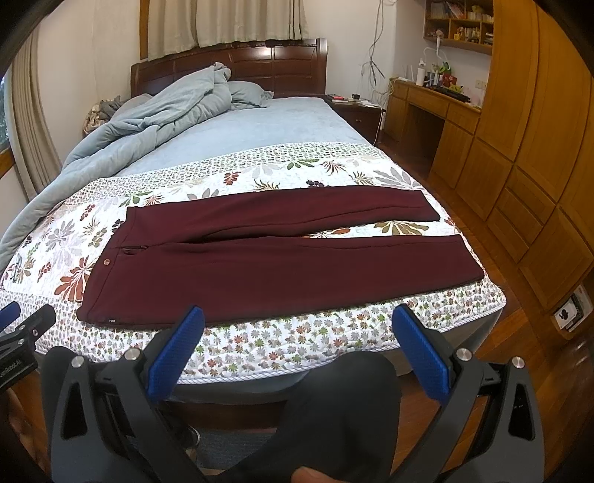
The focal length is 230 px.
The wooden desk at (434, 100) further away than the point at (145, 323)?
Yes
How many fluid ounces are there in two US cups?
16 fluid ounces.
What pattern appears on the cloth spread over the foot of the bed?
It has a multicolored pattern of flowers and leaves on a white background.
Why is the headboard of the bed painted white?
It is dark brown, not white.
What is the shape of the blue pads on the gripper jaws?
The blue pads are roughly rectangular and elongated.
